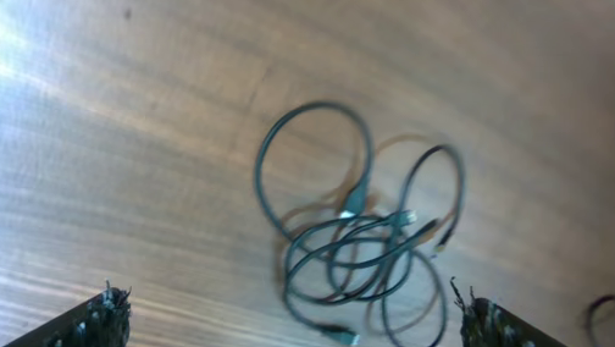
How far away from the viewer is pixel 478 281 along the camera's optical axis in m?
0.500

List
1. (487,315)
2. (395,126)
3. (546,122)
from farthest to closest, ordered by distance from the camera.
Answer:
(546,122) → (395,126) → (487,315)

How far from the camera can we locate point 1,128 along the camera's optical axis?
29.1cm

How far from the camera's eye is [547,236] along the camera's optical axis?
21.22 inches

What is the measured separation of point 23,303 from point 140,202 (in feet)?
0.391

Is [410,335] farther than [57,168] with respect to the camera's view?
Yes

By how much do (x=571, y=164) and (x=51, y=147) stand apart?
23.92 inches

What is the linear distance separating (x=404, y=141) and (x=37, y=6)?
0.349m

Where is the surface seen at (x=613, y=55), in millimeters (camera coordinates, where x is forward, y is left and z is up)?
(543, -420, 162)

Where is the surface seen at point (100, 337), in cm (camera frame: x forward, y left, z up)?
(8.2, 4.4, -3.5)

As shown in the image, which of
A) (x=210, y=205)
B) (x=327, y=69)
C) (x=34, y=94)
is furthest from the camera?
(x=327, y=69)

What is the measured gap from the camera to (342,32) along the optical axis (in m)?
0.387

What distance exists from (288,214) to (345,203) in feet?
0.207

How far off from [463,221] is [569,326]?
0.931ft

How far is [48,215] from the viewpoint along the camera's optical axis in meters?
0.309

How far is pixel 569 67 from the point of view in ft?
1.685

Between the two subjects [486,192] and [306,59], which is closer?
[306,59]

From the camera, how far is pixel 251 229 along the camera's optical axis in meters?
0.376

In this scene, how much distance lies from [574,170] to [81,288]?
60.5 cm

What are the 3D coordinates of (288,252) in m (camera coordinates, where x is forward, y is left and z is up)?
(0.392, 0.019, -0.078)

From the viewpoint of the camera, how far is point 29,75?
0.293 metres

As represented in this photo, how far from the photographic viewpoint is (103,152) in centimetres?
31.9

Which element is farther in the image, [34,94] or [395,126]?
[395,126]
